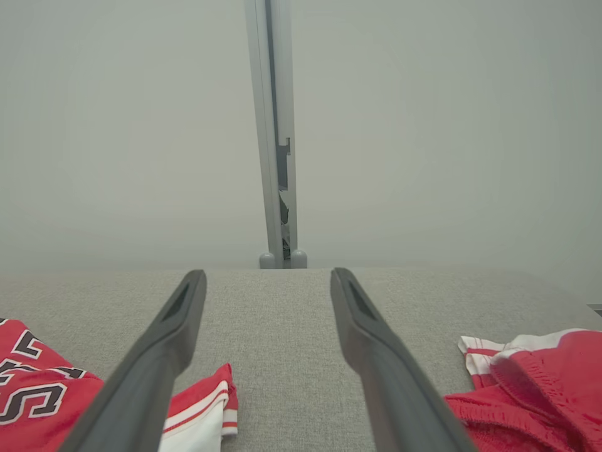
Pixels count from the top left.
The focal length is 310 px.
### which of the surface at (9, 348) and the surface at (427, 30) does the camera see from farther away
It would be the surface at (427, 30).

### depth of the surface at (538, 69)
That's 60.3 centimeters.

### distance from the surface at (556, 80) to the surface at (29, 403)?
Estimated: 86.2 centimeters.

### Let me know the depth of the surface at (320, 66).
Depth: 59.5 centimeters.

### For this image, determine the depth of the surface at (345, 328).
It's 8.8 centimeters away.

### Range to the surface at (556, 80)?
Roughly 61.0 centimeters.

